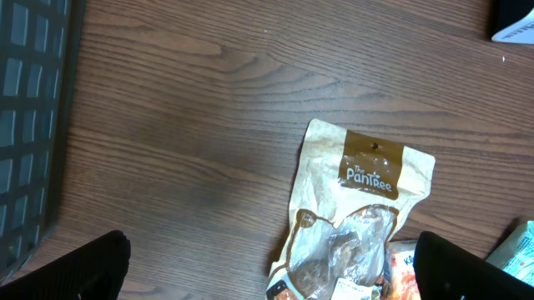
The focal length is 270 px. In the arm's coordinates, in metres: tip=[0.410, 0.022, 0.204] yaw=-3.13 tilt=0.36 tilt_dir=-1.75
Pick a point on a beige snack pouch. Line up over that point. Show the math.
Beige snack pouch: at (364, 178)
Going straight down, the gripper lands at: (254, 162)
Gap right in the picture ≈ 0.116 m
Gap up in the picture ≈ -0.014 m
Picture right, in the arm's axes = (cos(yaw), sin(yaw)) = (cos(-3.13), sin(-3.13)) = (-1.000, -0.012)
Picture up, in the arm's axes = (-sin(yaw), cos(yaw)) = (0.012, -1.000)
Move = gap right × picture right + gap up × picture up = 0.116 × (-1.000, -0.012) + (-0.014) × (0.012, -1.000) = (-0.116, 0.013) m
Goal = tip + move = (0.410, 0.022) + (-0.116, 0.013) = (0.294, 0.035) m
Distance to move = √((-0.116)² + 0.013²) = 0.117 m
Lined up before the move (within 0.02 m)? 0.117 ≥ 0.02, so no
